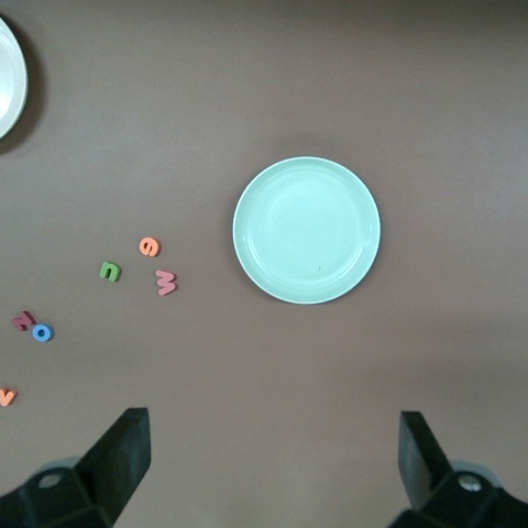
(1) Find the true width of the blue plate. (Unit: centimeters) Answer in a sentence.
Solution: I'd put it at 19.8 cm.
